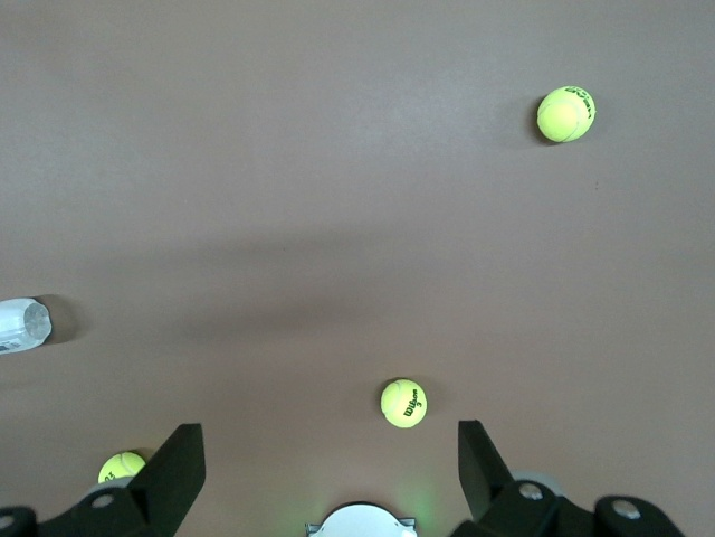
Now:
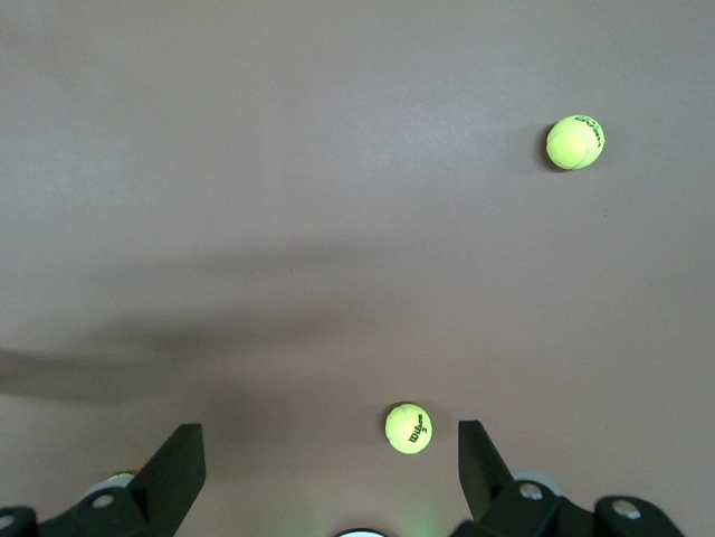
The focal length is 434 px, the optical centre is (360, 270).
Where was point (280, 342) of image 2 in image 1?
[276, 321]
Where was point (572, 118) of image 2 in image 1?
[563, 89]
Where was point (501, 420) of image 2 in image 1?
[495, 393]
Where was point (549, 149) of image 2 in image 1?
[539, 121]
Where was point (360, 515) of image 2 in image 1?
[358, 488]
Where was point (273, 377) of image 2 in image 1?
[269, 356]
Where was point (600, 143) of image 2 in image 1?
[591, 114]
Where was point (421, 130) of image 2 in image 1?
[411, 105]
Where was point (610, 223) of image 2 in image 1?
[602, 195]
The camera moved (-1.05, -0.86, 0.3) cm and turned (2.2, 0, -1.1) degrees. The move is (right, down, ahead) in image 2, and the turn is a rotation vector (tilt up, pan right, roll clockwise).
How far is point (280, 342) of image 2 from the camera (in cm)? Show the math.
Same point in image 1: (276, 321)
Lens distortion: small
With the camera's turn undone = (276, 321) rotated by (-2.2, 0, 1.1) degrees = (274, 336)
Shift in x = 274 - 280 = -6 px, too small to triangulate
Depth by eye ≈ 64.9 cm
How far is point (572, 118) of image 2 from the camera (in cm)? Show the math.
Same point in image 1: (563, 89)
Lens distortion: small
With the camera's turn undone = (563, 89) rotated by (-2.2, 0, 1.1) degrees = (563, 112)
Shift in x = 563 - 572 = -9 px, too small to triangulate
Depth by eye ≈ 53.8 cm
